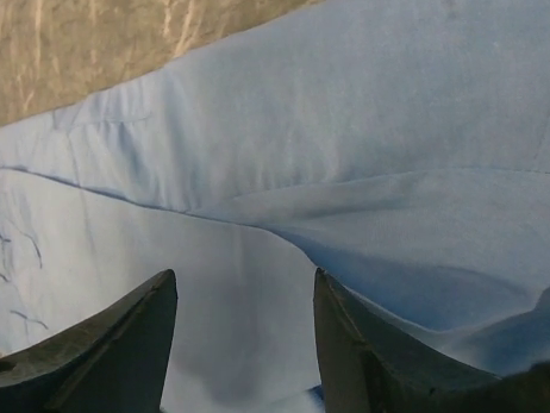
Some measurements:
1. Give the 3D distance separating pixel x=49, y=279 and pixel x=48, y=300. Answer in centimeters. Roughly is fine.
Roughly 3 cm
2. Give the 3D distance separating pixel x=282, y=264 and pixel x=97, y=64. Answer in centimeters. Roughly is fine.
Roughly 17 cm
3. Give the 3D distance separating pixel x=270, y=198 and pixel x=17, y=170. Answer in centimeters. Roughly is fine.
Roughly 29 cm
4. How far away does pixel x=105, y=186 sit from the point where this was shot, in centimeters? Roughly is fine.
Roughly 26 cm
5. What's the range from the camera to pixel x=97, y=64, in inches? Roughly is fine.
Roughly 11 in
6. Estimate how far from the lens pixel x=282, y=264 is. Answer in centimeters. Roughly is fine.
Roughly 18 cm
